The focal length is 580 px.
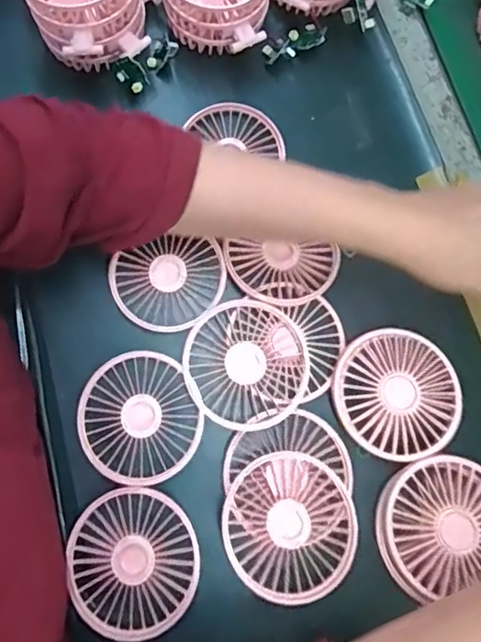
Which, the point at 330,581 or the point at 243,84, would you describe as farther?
the point at 243,84

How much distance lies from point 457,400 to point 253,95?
0.287 m

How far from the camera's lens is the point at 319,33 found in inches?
17.85

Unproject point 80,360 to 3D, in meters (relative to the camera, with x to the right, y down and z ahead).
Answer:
(-0.126, 0.026, 0.457)

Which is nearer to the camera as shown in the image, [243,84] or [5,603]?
[5,603]

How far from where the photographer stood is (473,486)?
1.449 ft

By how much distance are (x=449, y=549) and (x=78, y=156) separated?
34.8 cm

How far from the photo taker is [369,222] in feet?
1.123

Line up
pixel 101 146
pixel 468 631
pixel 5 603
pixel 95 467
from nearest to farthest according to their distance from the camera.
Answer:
pixel 5 603, pixel 101 146, pixel 468 631, pixel 95 467

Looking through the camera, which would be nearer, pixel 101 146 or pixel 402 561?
pixel 101 146

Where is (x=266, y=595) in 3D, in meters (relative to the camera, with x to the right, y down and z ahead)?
(0.014, 0.170, 0.426)

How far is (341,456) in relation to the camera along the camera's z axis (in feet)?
1.464

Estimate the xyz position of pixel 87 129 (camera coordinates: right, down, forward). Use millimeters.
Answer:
(-93, -117, 326)

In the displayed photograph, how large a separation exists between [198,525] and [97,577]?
7.6cm

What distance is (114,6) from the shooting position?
38.3 centimetres

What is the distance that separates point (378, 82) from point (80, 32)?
258 millimetres

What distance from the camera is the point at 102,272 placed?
45.0cm

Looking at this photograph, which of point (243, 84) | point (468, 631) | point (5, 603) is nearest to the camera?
point (5, 603)

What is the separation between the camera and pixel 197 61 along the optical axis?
471 mm

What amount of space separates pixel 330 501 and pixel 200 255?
0.194m

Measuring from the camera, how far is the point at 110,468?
0.432 metres

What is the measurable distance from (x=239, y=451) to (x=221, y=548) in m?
0.062

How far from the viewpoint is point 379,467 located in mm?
453
